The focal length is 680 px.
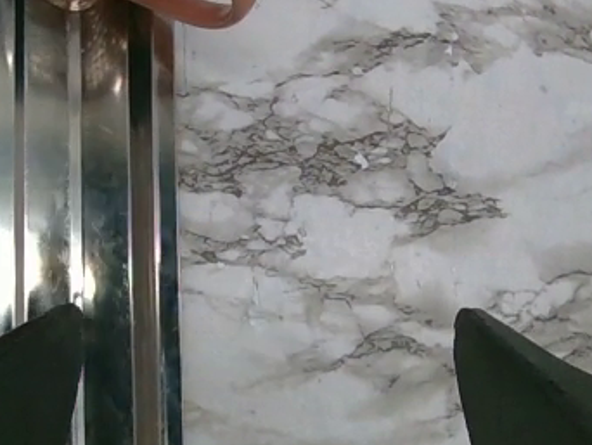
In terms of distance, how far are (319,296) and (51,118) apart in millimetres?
148

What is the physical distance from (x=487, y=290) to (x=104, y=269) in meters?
0.201

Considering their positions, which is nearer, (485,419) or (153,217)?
(485,419)

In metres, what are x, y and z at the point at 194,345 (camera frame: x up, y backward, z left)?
(-0.056, -0.307, 0.046)

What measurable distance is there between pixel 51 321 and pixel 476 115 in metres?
0.297

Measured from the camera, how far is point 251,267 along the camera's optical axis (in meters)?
0.321

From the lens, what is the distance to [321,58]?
1.142 feet

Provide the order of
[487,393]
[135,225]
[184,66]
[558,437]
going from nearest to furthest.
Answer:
[558,437] → [487,393] → [135,225] → [184,66]

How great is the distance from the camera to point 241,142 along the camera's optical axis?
12.87 inches

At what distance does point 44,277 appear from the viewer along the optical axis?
28.6 centimetres

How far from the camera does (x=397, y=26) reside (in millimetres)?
367

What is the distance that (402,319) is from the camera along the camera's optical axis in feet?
1.137

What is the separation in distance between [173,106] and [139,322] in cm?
10.0

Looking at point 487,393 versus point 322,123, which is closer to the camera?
point 487,393

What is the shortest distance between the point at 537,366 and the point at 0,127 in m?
0.253

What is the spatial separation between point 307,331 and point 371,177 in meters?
0.086

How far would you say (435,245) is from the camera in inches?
14.12

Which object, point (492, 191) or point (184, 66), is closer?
point (184, 66)

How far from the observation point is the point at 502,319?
368mm

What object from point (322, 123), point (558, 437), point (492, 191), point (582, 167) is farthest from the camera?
point (582, 167)

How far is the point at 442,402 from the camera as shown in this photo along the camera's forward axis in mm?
349

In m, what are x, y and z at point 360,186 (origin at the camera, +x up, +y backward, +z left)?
(0.018, -0.347, -0.033)

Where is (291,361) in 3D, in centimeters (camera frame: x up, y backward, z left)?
(-6.6, -32.2, 0.2)
